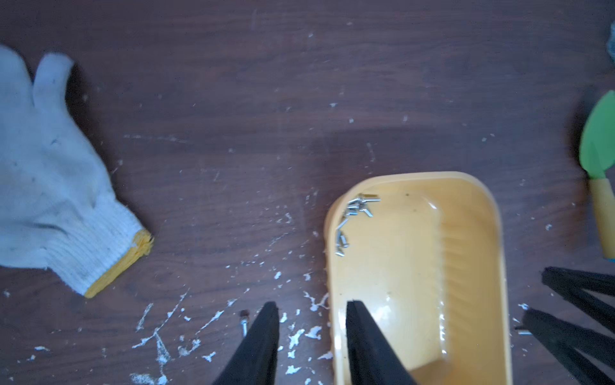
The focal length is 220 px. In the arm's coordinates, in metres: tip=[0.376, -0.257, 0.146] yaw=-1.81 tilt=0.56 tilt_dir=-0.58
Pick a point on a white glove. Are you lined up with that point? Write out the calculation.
White glove: at (69, 230)
Where the gripper would land: (284, 248)
Error right in the picture ≈ -0.185 m
Error up in the picture ≈ 0.024 m
Picture right, in the arm's axes = (cos(yaw), sin(yaw)) = (cos(-1.81), sin(-1.81)) = (-0.237, -0.972)
Picture up, in the arm's axes = (-sin(yaw), cos(yaw)) = (0.972, -0.237)
Move = error right × picture right + error up × picture up = -0.185 × (-0.237, -0.972) + 0.024 × (0.972, -0.237) = (0.067, 0.174) m
Goal = tip + move = (0.376, -0.257) + (0.067, 0.174) = (0.443, -0.083) m
Distance to move = √(0.067² + 0.174²) = 0.186 m
Lined up (within 0.02 m)? 0.186 ≥ 0.02, so no
